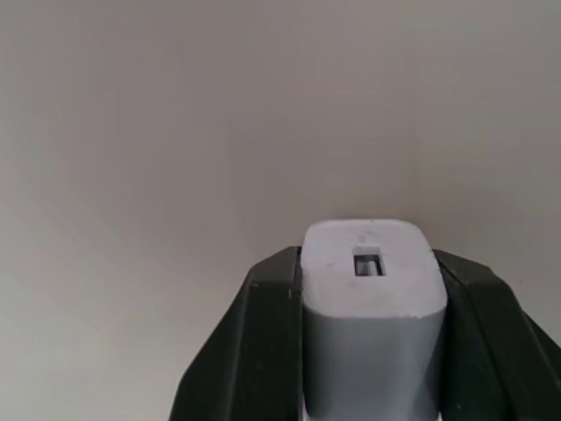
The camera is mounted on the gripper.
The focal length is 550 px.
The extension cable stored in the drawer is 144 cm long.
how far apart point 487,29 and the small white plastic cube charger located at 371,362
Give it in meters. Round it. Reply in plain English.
Roughly 0.06 metres in a straight line.

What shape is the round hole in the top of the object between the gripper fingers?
It's square, not round.

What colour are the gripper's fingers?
Black.

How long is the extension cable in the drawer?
The extension cable is 144 cm long.

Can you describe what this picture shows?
A small block-like object with rounded corners and an opening in one face sits between two gripper fingers, against a plain pale background.

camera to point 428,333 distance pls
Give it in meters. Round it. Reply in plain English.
0.07 metres or so.

